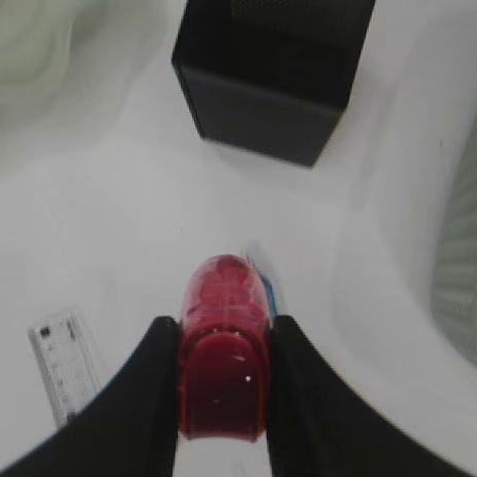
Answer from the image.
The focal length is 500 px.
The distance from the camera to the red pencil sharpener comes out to 102 mm.
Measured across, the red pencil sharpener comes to 19 mm.
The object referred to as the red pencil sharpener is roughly 44 mm long.
